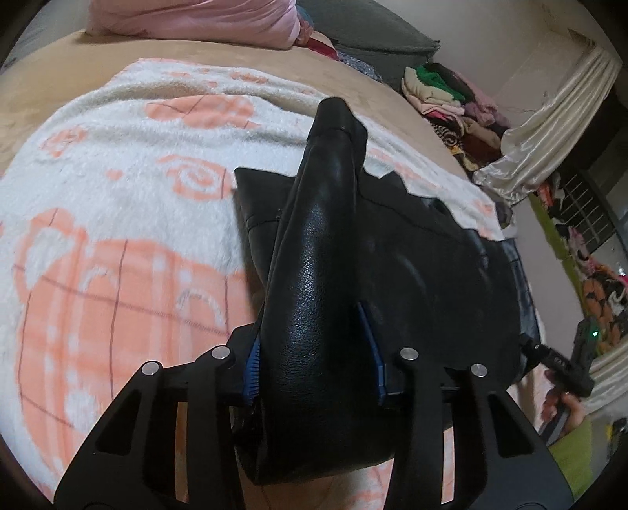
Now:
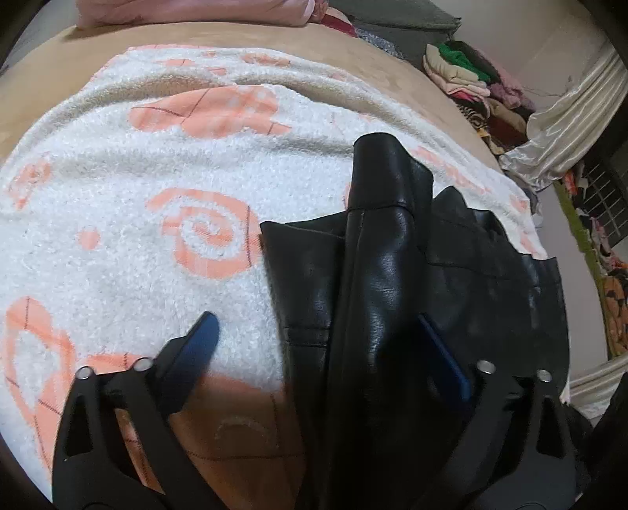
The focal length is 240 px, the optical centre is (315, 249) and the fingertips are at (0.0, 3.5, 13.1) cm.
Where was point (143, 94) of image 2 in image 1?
[154, 95]
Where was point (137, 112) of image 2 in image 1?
[151, 106]
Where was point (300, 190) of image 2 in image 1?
[264, 165]
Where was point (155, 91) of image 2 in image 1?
[163, 94]
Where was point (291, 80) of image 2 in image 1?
[266, 93]
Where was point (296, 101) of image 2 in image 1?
[268, 109]
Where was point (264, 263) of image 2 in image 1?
[232, 198]
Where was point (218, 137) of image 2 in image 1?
[207, 128]
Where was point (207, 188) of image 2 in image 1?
[198, 157]
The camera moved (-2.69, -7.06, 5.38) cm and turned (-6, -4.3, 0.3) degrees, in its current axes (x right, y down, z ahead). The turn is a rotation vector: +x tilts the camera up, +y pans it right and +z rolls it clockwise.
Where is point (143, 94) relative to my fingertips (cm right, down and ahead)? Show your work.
In image 1: (154, 95)
Lens distortion: too large to triangulate
Depth by eye ≈ 14.8 cm
Right of the camera ≈ -16.5 cm
Down from the camera ≈ -14.8 cm
From the fingertips = (right, down, depth) − fingertips = (-16.5, -14.8, 14.8) − (0.0, 3.5, 13.1) = (-16.5, -18.3, 1.7) cm
If I closed now, would that point be between the fingertips? no
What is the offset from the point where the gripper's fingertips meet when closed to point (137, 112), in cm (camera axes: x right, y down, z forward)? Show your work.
In image 1: (151, 106)
Lens distortion: too large to triangulate
Depth by eye ≈ 14.2 cm
Right of the camera ≈ -15.7 cm
Down from the camera ≈ -12.1 cm
From the fingertips = (right, down, depth) − fingertips = (-15.7, -12.1, 14.2) − (0.0, 3.5, 13.1) = (-15.7, -15.6, 1.1) cm
If I closed now, would that point be between the fingertips? no
